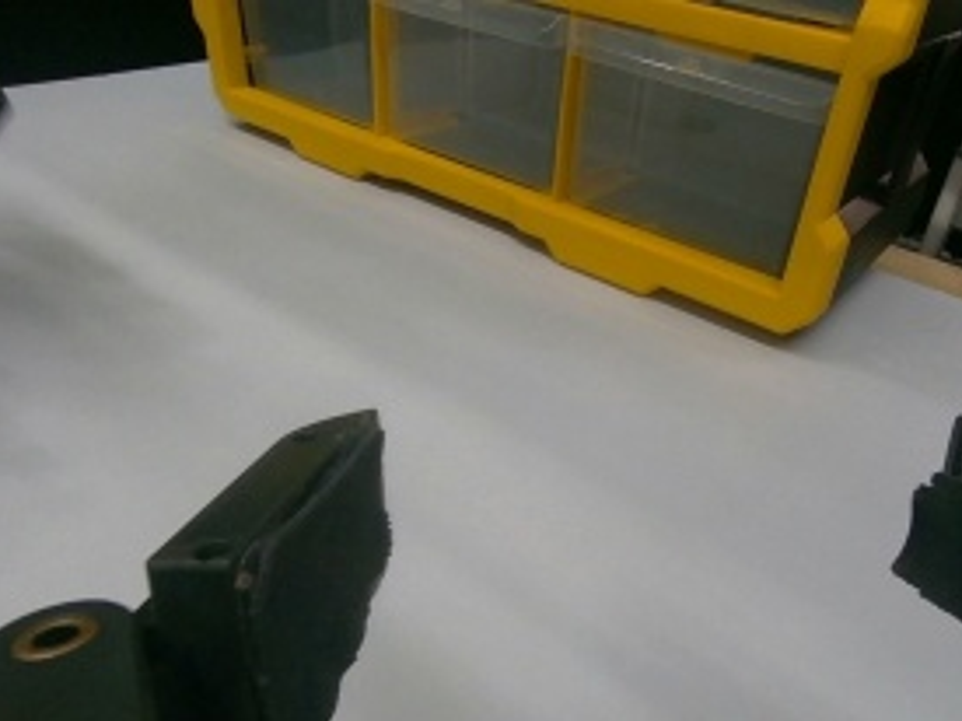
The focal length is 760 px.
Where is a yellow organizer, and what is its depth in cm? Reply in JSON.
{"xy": [641, 127], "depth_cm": 32.4}
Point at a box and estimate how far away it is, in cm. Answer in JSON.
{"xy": [477, 47], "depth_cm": 35.3}
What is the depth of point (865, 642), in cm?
20.3
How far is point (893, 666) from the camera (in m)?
0.198
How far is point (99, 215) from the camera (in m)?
0.361
